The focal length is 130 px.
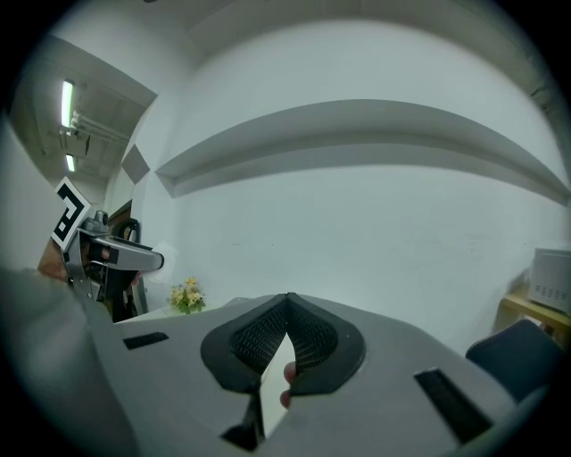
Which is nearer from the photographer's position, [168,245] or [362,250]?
[362,250]

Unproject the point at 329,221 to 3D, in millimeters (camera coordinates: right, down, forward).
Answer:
(147, -22, 445)

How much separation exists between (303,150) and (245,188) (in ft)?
0.94

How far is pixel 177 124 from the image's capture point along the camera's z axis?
22.25 inches

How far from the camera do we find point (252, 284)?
1.705ft

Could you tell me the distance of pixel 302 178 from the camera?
18.92 inches

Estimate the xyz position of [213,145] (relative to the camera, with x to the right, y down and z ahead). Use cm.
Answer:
(-31.8, -36.3, 49.1)

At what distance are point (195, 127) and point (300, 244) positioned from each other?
727mm

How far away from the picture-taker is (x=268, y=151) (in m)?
0.53

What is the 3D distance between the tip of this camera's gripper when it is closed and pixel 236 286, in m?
0.52

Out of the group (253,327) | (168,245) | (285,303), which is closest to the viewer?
(253,327)

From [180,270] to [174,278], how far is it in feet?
0.36

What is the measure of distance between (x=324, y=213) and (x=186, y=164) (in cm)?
76.4

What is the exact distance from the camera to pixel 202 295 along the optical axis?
51.4cm

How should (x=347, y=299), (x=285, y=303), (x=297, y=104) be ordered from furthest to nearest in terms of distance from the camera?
1. (x=347, y=299)
2. (x=297, y=104)
3. (x=285, y=303)

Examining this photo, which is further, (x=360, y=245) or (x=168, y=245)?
(x=168, y=245)

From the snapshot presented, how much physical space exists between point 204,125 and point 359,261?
32.98 inches

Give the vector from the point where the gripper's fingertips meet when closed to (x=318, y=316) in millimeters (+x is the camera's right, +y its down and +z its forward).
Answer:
(27, 1, -34)

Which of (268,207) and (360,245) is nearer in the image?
(360,245)

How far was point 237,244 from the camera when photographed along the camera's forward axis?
551mm

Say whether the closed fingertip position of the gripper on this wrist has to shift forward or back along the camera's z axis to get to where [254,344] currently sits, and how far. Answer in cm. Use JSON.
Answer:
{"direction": "back", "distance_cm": 3.8}

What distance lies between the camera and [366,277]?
1.306 ft

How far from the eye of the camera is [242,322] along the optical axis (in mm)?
65

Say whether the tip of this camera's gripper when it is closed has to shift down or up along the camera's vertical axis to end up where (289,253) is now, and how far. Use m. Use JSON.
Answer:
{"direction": "down", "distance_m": 0.037}

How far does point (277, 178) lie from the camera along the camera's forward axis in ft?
1.67

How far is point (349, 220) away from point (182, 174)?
0.97m

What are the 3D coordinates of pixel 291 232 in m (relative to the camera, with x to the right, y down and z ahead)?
(0.017, 0.016, 0.484)
